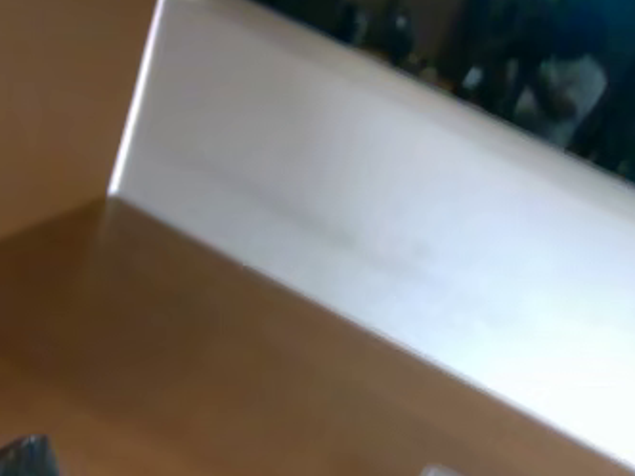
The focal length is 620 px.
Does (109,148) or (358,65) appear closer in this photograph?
(358,65)

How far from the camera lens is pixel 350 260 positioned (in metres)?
1.002

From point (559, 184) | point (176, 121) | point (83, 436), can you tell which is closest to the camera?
point (83, 436)

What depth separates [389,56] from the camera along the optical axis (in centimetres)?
101.7

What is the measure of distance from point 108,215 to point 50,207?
99 millimetres

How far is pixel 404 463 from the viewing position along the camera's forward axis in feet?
2.559

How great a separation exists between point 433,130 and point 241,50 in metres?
0.313

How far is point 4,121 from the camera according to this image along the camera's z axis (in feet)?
2.619

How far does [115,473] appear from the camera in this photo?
0.629m

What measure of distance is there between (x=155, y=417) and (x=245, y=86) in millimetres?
508

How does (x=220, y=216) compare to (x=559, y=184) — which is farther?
(x=220, y=216)

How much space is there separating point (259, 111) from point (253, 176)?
104 mm

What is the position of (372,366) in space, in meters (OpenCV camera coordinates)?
(0.084, 0.194, 0.938)

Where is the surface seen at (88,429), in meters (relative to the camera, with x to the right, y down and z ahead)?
(-0.237, 0.199, 0.664)

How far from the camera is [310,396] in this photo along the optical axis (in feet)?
2.721

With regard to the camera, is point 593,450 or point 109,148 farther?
point 109,148

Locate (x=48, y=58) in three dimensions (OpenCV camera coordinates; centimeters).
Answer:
(-34.0, -22.9, 82.1)

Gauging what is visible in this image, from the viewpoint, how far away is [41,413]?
661 millimetres

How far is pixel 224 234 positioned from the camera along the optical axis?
105.9 centimetres

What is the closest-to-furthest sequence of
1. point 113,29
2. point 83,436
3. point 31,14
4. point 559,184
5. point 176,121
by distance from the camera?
point 83,436
point 31,14
point 559,184
point 113,29
point 176,121

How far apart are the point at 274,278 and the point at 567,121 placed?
54.1cm

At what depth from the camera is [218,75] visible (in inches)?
38.27

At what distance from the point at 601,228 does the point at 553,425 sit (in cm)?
33.7
